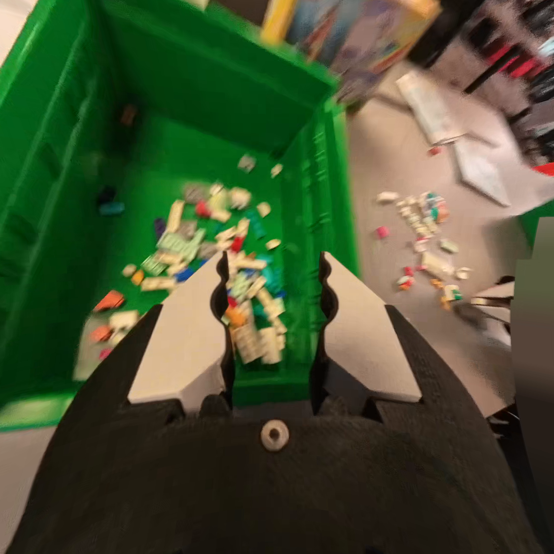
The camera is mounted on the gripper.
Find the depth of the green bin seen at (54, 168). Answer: ~14.8cm
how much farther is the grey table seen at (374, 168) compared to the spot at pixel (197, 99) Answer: ~15.8cm
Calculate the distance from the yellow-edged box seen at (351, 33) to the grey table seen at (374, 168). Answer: ~17.8cm
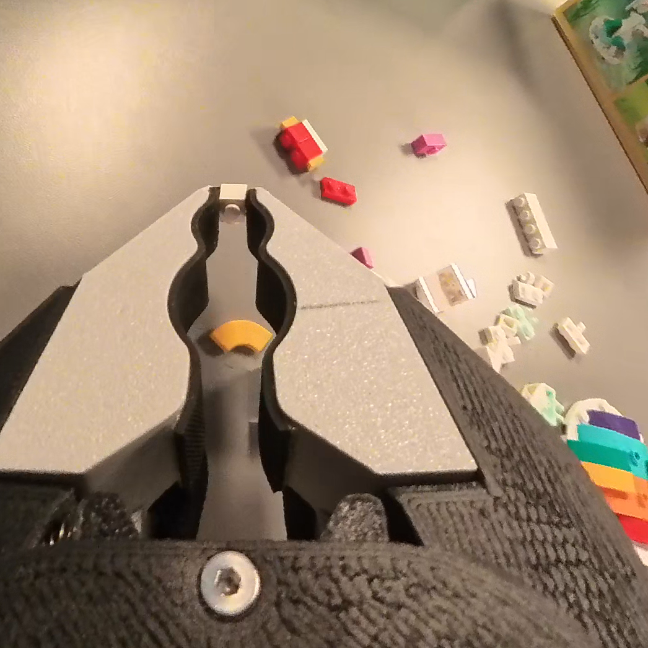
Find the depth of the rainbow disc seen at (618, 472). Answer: ~24.1cm
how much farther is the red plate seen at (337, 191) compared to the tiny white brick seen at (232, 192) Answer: ~7.1cm
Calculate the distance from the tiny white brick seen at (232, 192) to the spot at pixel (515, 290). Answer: ~17.0cm
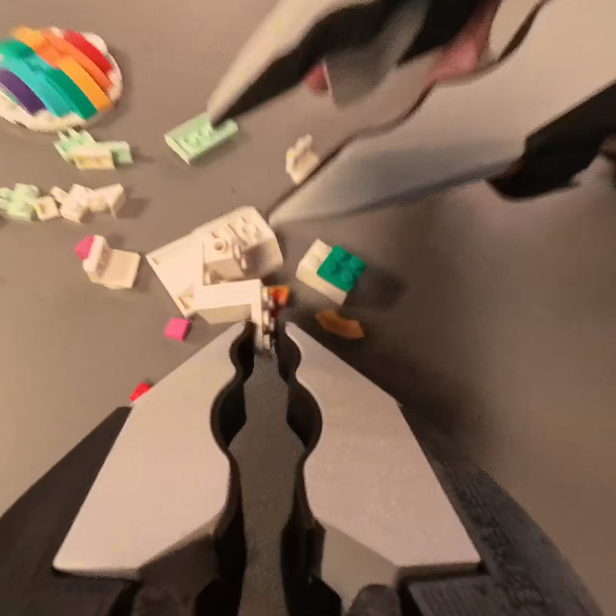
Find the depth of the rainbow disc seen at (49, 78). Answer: ~20.1cm
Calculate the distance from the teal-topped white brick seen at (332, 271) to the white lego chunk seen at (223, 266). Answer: ~4.5cm
